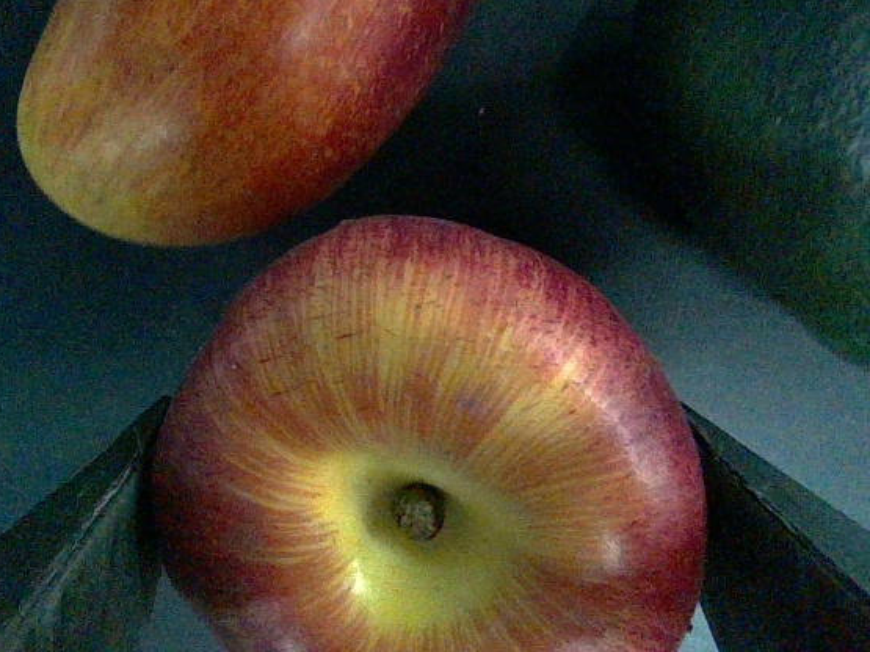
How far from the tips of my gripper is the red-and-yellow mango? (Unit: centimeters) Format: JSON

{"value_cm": 6.0}

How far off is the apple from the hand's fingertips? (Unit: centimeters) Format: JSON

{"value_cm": 3.1}

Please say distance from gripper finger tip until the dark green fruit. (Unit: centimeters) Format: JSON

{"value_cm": 6.7}

